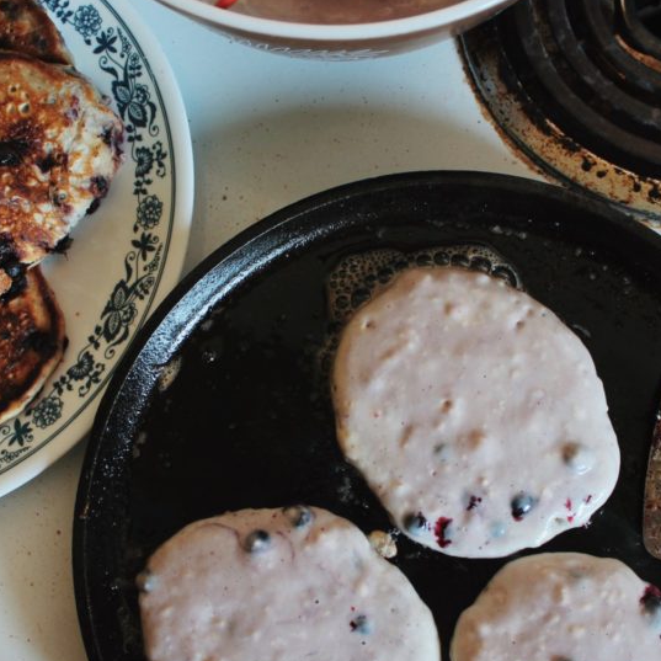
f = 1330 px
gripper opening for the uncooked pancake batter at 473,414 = 12cm
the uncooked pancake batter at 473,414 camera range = 52cm
